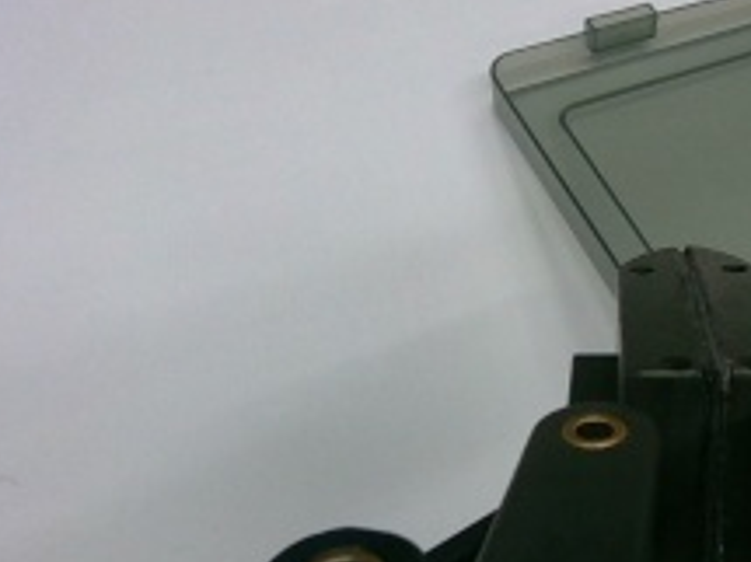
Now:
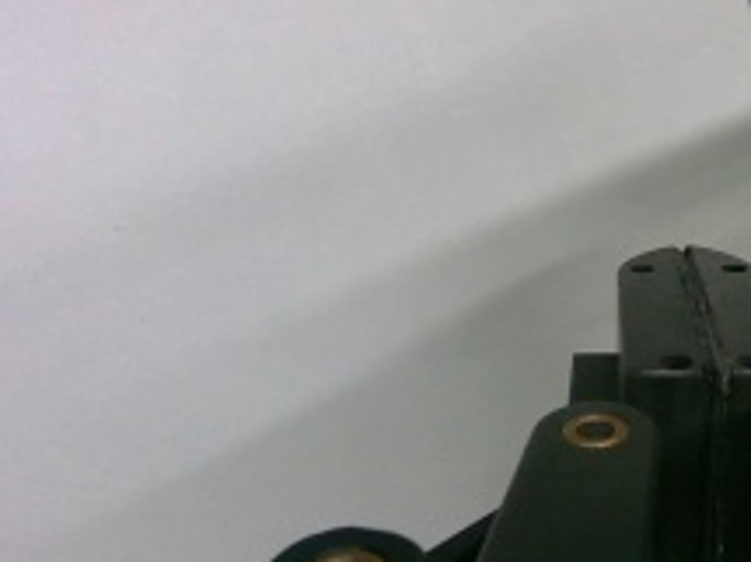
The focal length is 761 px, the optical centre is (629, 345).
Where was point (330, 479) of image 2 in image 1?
[422, 474]
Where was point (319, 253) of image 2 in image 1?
[423, 317]
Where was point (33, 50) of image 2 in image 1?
[242, 174]
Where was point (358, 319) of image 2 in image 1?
[447, 364]
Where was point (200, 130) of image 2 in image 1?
[347, 230]
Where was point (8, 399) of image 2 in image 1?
[216, 406]
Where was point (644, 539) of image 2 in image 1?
on the gripper
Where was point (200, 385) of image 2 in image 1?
[339, 404]
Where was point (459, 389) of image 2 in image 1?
[515, 417]
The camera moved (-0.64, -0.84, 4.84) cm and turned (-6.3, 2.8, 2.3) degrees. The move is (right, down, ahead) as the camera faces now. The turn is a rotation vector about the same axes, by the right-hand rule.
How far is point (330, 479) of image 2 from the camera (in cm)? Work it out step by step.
In image 1: (422, 474)
Lens distortion: small
Without the rotation = (422, 474) rotated by (6.3, -2.8, -2.3) degrees = (388, 399)
Disparity in y = 399 - 479 = -80 px
Pixels from centre = 399 - 345 = 54 px
Depth = (focal length * move down - pixels from centre * move ahead) / disparity = (761 * (-0.84) - 54 * 4.84) / (-80) = (-639.24 - 261.36) / (-80) = -900.6 / (-80) = 11.3 cm
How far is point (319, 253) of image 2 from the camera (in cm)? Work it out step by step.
In image 1: (423, 317)
Lens distortion: small
Without the rotation = (423, 317) rotated by (6.3, -2.8, -2.3) degrees = (378, 241)
Disparity in x = 378 - 319 = 59 px
Pixels from centre = 378 - 629 = -251 px
Depth = (focal length * move right - pixels from centre * move ahead) / disparity = (761 * (-0.64) - (-251) * 4.84) / 59 = (-487.04 - (-1214.84)) / 59 = 727.8 / 59 = 12.3 cm
